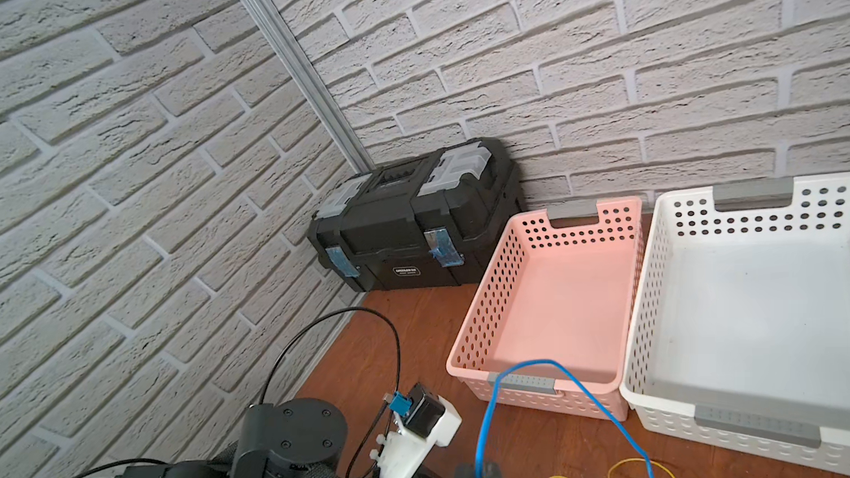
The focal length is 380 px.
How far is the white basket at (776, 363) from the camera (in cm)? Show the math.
Physical span ≈ 29.3 cm
Edges: (775, 457), (833, 174)
Span in pixels = √((833 - 775)² + (457 - 174)²) = 289 px
Depth = focal length · physical span / span in pixels = 380 · 29.3 / 289 = 38.5 cm
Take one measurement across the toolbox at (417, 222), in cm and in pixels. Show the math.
Physical span ≈ 24.4 cm
Edges: (400, 161), (436, 285)
Span in pixels = √((436 - 400)² + (285 - 161)²) = 129 px
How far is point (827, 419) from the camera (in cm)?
34.0
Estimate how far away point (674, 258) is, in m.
0.530
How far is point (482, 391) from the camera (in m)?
0.482
